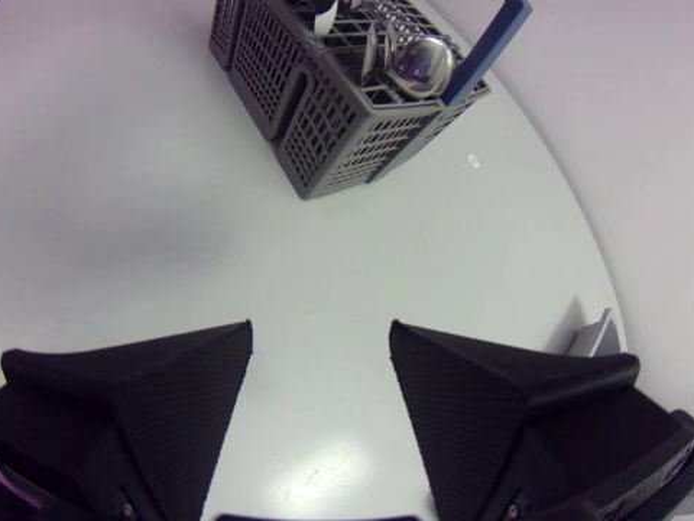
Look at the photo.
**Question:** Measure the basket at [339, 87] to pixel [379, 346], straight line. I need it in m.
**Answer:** 0.189

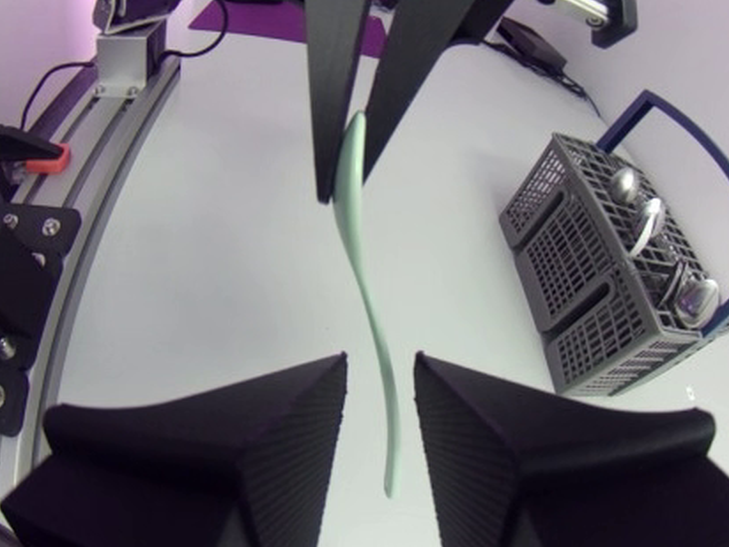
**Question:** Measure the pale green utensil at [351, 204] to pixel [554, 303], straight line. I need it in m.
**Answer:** 0.286

